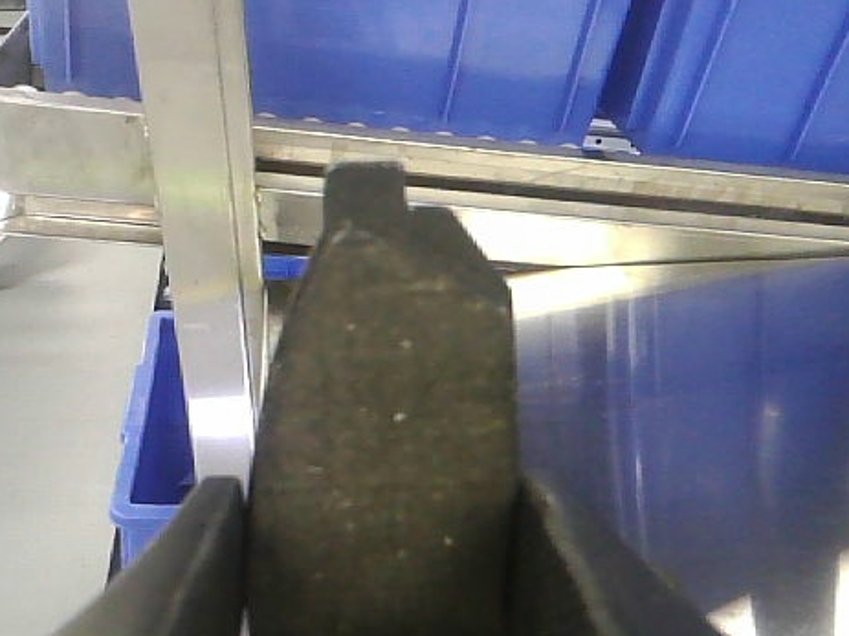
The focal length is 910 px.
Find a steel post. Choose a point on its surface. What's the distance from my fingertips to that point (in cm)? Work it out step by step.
Where the fingertips would meet: pixel (388, 535), depth ≈ 12.0 cm
Steel post: pixel (193, 184), depth ≈ 58.5 cm
Forward = object depth − fingertip depth = 58.5 − 12.0 = 46.5 cm
Right of the fingertips ≈ -12.5 cm
Down from the fingertips ≈ -11.0 cm
Straight-line distance = √(forward² + right² + down²) = √(46.5² + (-12.5)² + (-11.0)²) = 49.4 cm
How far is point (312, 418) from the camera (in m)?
0.106
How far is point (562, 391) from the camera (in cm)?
53.7
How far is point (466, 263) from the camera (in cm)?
11.0
